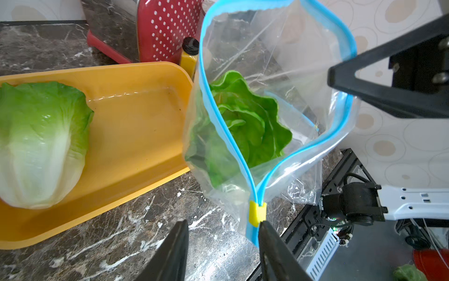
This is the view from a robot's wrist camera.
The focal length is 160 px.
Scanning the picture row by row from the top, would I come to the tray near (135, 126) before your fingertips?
Yes.
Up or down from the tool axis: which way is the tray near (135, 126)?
Down.
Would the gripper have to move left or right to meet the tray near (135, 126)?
Left.
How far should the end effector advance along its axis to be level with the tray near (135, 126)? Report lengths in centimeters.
27.2 cm.
